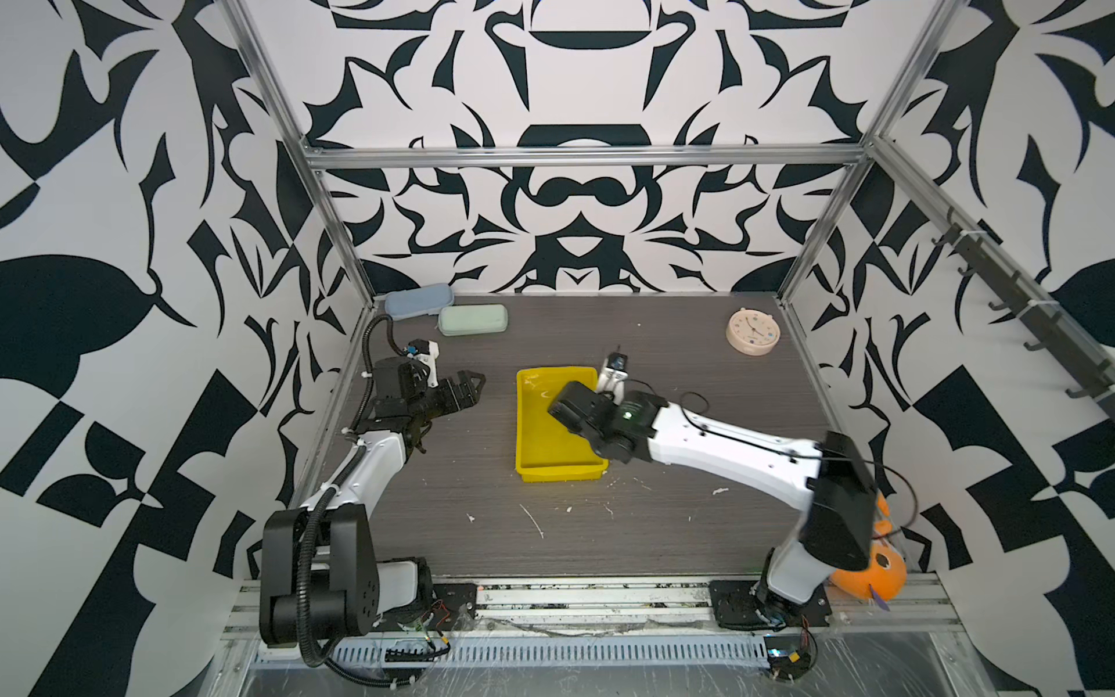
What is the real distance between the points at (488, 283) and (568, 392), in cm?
72.3
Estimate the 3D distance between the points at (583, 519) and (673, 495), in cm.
18.6
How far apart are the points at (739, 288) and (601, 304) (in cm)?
39.7
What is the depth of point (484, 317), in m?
1.143
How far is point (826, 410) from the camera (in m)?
1.041
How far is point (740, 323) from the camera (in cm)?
113.9
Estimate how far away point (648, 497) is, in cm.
88.4
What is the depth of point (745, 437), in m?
0.498
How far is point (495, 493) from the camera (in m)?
0.891
